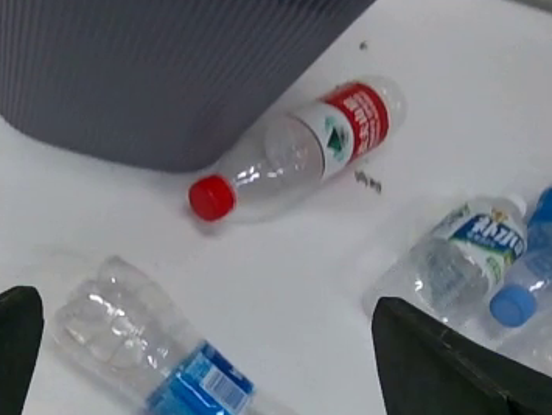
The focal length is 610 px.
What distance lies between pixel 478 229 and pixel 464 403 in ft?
1.436

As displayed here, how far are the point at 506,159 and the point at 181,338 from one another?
0.435 metres

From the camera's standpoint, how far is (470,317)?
1.786 ft

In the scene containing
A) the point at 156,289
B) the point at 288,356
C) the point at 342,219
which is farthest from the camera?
the point at 342,219

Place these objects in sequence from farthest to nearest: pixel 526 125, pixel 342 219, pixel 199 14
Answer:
pixel 526 125 > pixel 342 219 > pixel 199 14

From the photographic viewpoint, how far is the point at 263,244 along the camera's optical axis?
481mm

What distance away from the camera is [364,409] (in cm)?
45.8

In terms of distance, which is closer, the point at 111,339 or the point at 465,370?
the point at 465,370

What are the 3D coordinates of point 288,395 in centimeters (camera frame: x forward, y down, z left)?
(43.3, 13.5, -0.9)

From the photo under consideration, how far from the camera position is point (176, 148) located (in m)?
0.438

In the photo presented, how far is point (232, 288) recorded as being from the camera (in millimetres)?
450

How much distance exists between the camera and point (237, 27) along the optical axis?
32.2cm

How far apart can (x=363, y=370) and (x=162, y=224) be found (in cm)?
19.0

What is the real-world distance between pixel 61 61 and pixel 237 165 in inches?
6.15

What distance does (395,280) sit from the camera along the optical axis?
518 mm

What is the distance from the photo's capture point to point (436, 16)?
0.739m

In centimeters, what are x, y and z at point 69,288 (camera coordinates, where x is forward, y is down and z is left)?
(39.3, 5.3, 13.7)

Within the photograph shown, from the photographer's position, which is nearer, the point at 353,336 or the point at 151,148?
the point at 151,148

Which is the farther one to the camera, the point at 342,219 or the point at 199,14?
the point at 342,219

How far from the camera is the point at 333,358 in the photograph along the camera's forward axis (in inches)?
18.29

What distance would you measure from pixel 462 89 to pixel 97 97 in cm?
45.4

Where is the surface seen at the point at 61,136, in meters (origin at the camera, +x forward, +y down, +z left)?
(0.421, -0.050, 0.151)

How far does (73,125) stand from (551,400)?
1.239ft
